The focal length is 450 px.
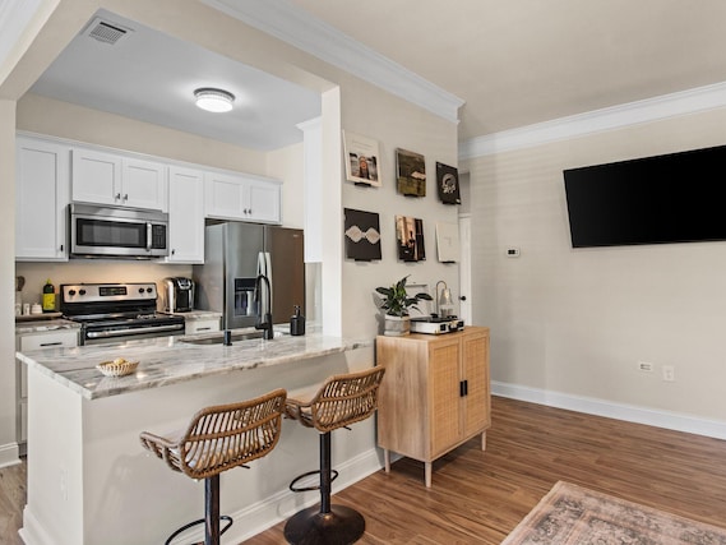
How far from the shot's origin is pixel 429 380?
2.76 metres

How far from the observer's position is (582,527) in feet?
7.00

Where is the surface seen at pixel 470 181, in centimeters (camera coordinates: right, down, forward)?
(120, -102, 501)

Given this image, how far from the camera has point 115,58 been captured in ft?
10.1

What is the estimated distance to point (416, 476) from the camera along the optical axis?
2.96 m

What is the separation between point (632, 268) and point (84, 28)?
4.49 m

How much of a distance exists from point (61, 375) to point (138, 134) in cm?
334

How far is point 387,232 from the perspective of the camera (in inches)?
127

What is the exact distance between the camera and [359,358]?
3.00 m

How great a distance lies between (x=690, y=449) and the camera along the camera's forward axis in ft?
10.9

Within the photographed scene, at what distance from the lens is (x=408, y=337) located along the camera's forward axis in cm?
295

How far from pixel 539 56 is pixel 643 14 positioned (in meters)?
0.63

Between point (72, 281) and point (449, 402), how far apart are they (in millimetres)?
3477

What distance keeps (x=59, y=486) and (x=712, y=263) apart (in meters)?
4.55

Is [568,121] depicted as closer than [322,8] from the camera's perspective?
No

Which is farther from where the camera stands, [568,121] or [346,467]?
[568,121]

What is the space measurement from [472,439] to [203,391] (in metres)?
2.34

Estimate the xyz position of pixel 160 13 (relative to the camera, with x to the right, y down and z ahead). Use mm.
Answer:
(-954, -1219, 2112)

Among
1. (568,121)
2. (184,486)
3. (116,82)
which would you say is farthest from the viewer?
(568,121)

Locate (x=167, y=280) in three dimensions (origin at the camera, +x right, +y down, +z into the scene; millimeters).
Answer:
(-2012, 79, 4626)

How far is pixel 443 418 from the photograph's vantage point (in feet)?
9.47

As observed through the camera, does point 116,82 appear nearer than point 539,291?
Yes

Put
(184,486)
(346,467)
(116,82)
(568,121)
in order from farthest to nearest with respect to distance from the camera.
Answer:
(568,121) > (116,82) > (346,467) > (184,486)
